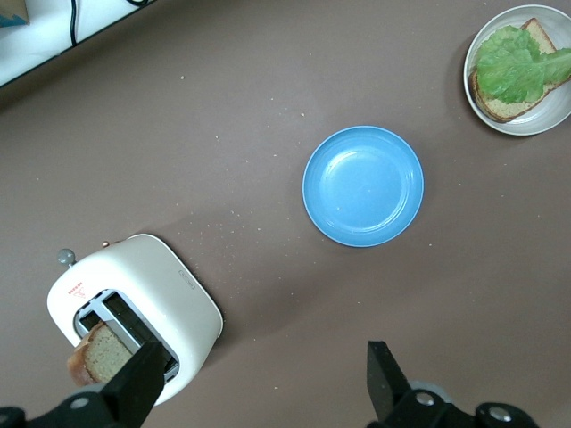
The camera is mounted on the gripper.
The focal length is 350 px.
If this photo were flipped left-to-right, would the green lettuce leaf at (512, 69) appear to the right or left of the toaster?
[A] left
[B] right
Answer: A
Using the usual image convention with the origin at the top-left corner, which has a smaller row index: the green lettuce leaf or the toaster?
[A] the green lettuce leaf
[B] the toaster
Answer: A
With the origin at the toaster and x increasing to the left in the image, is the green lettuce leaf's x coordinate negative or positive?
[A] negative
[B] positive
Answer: A
